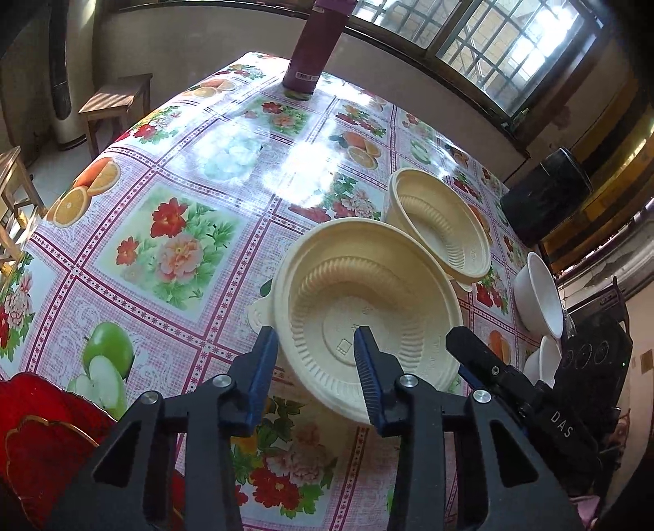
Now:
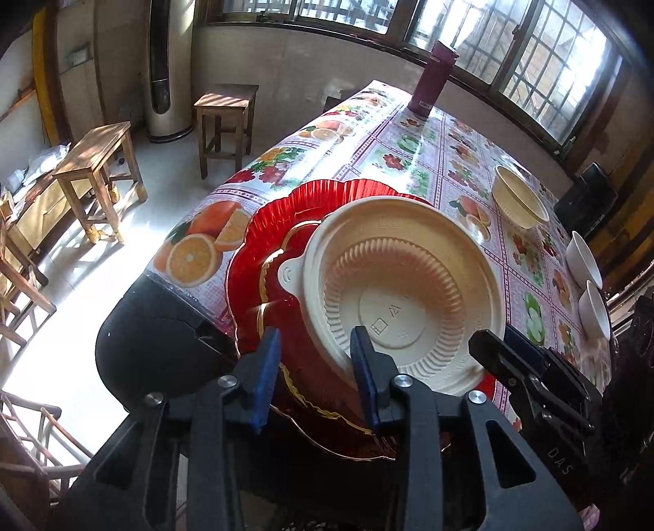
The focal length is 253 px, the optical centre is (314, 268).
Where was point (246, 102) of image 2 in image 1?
[131, 98]
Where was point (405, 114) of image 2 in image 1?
[265, 95]
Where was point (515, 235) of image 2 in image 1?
hidden
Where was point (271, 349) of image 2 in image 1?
on the gripper
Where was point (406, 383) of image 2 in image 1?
on the gripper
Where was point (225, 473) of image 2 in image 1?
on the gripper
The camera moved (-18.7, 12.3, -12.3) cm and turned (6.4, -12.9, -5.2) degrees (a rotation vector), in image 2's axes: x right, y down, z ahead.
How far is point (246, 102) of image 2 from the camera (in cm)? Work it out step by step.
Same point in image 1: (131, 98)
Lens distortion: too large to triangulate
Estimated depth ~ 96.0 cm
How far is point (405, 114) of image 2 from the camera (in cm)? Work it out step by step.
Same point in image 1: (265, 95)
Lens distortion: too large to triangulate
Estimated depth ~ 48.3 cm
